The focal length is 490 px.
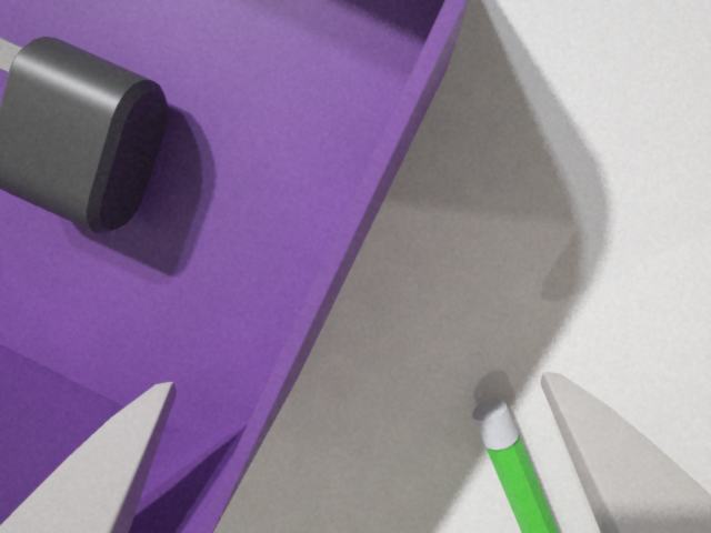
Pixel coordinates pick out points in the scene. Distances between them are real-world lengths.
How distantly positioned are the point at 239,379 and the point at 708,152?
0.426 ft

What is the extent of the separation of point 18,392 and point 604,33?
0.559ft

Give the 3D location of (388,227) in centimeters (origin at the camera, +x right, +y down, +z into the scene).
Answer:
(0.8, -1.0, 12.7)

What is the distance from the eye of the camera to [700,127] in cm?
11.3

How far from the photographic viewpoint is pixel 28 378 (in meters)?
0.138

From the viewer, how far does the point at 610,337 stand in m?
0.126

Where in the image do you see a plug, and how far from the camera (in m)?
(77, 132), 0.106 m

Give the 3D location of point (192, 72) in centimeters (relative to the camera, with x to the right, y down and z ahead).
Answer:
(-4.0, -4.8, 12.2)

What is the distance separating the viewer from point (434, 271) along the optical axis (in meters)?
0.128

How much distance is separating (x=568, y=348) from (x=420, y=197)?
55 mm

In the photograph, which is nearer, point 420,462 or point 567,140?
point 567,140

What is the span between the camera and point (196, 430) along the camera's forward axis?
14.3 cm

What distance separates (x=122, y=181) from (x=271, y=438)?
0.081 meters

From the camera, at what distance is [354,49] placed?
0.116 meters

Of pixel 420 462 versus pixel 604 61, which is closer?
pixel 604 61

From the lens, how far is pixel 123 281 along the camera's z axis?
0.446ft

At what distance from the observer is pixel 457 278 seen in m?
0.127
